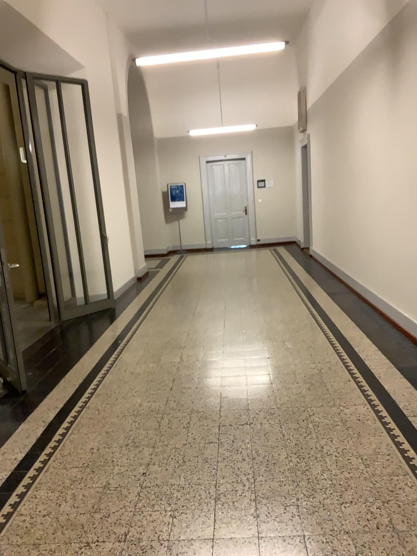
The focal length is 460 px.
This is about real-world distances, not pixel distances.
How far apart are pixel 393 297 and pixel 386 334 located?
1.68 ft

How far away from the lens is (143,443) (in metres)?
2.90

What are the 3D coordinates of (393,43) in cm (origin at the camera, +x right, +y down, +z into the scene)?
(175, -216, 438)

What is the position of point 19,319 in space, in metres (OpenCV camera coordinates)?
(-1.54, 0.39, 3.81)

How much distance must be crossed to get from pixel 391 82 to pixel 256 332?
2810mm

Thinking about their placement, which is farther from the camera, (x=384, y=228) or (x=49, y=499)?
(x=384, y=228)

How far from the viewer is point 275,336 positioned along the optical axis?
4.75m

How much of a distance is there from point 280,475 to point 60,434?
1494 mm

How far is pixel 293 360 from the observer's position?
13.4ft

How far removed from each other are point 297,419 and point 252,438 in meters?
0.38

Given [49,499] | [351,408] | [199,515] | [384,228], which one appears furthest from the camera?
[384,228]

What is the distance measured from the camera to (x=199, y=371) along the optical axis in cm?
399

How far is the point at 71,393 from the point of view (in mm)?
3740

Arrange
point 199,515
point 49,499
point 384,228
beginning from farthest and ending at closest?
point 384,228
point 49,499
point 199,515

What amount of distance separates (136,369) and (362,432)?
2.05 m

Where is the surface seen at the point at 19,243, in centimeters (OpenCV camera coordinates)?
(-157, -24, 389)

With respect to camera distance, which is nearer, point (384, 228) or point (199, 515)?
point (199, 515)

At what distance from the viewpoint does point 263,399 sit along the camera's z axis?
338 cm

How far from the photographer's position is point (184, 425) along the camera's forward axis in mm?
3082

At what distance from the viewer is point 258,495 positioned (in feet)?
7.68

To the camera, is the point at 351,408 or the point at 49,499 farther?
the point at 351,408

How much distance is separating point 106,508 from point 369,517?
127 centimetres

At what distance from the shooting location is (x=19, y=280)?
12.7 feet
